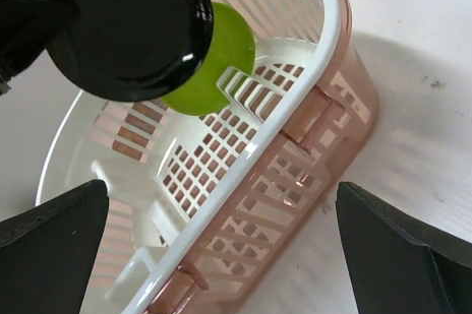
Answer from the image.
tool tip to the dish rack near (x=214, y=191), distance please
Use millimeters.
The fingertips are 163 mm from the dish rack near (x=214, y=191).

